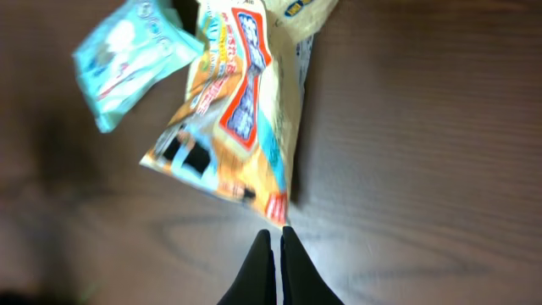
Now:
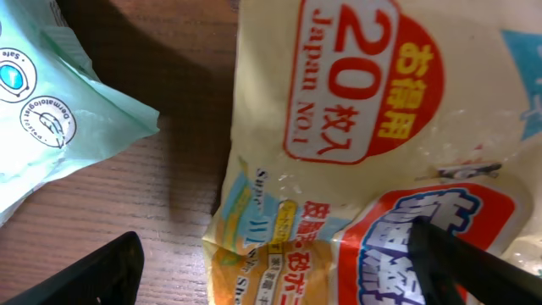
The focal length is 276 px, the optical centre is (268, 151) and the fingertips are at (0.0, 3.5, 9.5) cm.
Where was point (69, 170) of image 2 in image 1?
[171, 69]
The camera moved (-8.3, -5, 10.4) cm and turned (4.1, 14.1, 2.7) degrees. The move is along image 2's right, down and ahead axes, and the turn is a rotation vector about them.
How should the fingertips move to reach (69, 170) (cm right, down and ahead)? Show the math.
Match in image 1: (171, 69)
Lens distortion: small
Corrected for the turn = (171, 69) rotated by (-4.1, -14.1, -2.7) degrees = (85, 88)
Parallax in y = 88 - 170 = -82 px
Pixels from centre = 88 - 151 = -63 px
Depth = (focal length * move down - pixels from centre * move ahead) / parallax = (276 * (-5) - (-63) * 10.4) / (-82) = (-1380 - (-655.2)) / (-82) = -724.8 / (-82) = 8.8 cm
Right of the camera = (x - centre x) * depth / focal length = (69 - 268) * 8.8 / 276 = -6.3 cm
Down from the camera = (y - centre y) * depth / focal length = (170 - 151) * 8.8 / 276 = 0.6 cm
From the fingertips = (right, down, depth) - fingertips = (-6.3, 0.6, 8.8) - (0.0, 3.5, 9.5) = (-6.3, -2.9, -0.7) cm
If I closed now, would that point be between the fingertips? no
